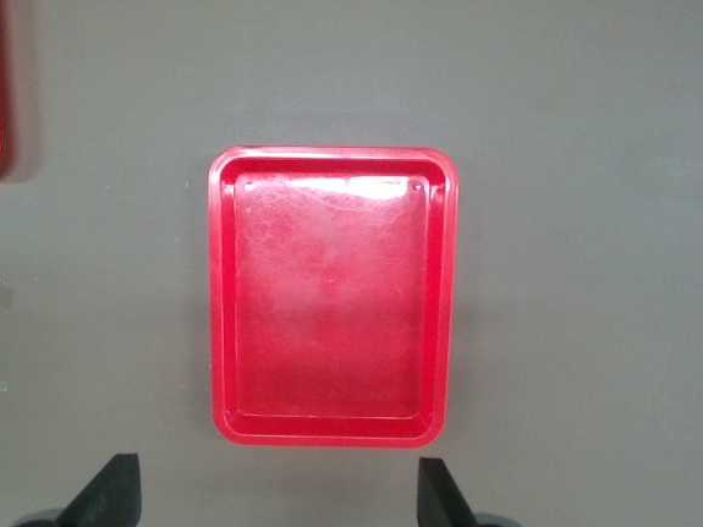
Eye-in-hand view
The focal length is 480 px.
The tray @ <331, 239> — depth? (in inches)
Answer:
21.1 in
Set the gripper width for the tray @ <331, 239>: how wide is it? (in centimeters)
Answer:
26.3 cm
